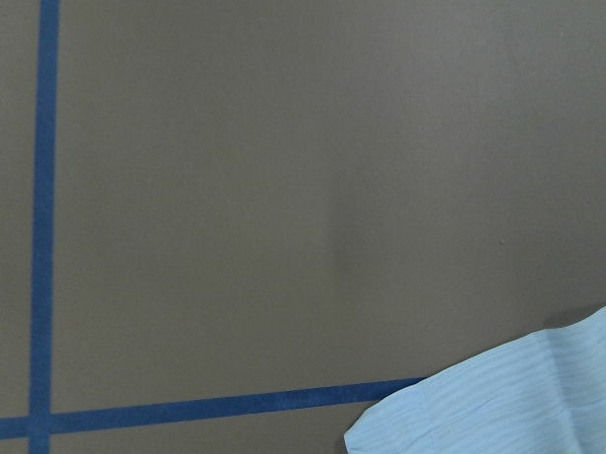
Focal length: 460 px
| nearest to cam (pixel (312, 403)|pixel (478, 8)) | pixel (312, 403) |
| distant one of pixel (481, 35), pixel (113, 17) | pixel (481, 35) |
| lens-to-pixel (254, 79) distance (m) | 0.264 |
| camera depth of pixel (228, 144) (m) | 0.256 |
